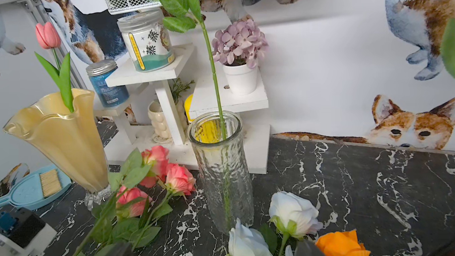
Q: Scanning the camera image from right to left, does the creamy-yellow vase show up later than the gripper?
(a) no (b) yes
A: b
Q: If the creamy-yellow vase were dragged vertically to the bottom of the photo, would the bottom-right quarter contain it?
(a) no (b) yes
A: a
